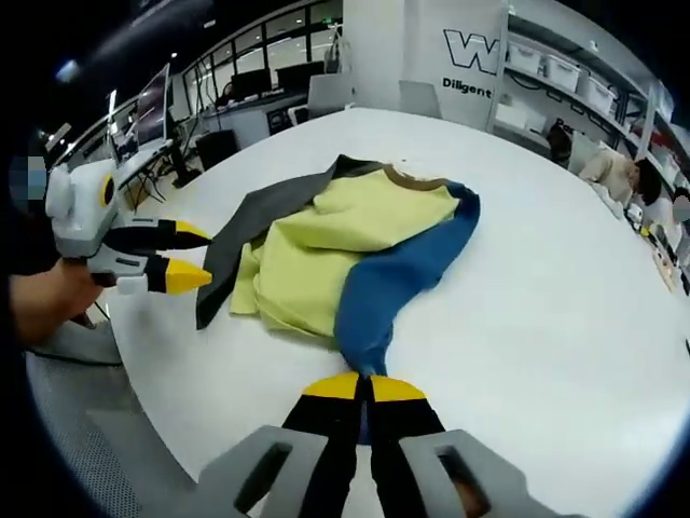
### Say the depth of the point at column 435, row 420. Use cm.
About 6.3 centimetres.

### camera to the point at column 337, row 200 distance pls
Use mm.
About 311 millimetres.

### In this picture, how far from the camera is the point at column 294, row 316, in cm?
About 18.1 centimetres.

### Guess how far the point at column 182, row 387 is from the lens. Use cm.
About 15.3 centimetres.

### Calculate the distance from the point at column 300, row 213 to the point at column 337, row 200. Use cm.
About 5.6 centimetres.

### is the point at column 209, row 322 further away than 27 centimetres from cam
No.

